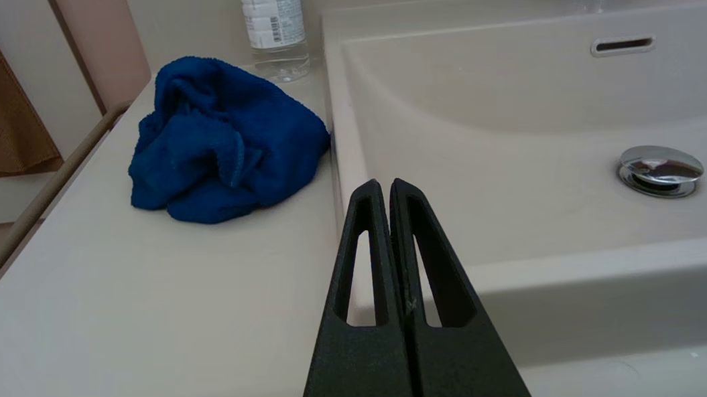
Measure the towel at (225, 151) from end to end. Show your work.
Actual size ≈ 13.9 cm
Endpoints: (141, 120), (308, 182)
Apparent size = sqrt((308 - 141)^2 + (182 - 120)^2) = 178 px
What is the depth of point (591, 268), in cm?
16.5
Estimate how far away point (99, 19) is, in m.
0.536
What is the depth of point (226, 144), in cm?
26.5
